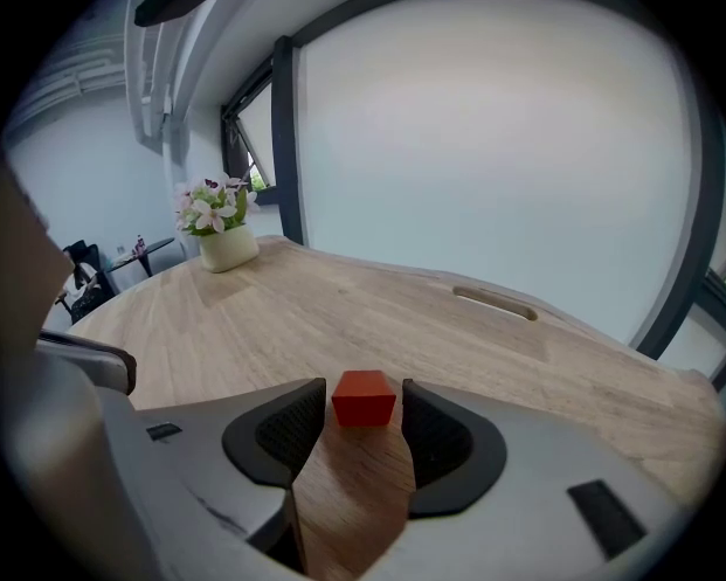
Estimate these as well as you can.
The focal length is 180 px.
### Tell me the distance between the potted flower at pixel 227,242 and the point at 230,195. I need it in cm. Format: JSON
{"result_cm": 9.3}

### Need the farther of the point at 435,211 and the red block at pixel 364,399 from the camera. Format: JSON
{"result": "point at 435,211"}

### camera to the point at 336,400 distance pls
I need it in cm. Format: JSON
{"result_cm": 7.8}

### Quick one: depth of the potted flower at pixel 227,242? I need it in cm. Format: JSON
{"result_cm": 28.7}

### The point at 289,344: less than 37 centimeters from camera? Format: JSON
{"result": true}

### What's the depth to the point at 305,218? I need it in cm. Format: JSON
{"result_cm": 88.2}

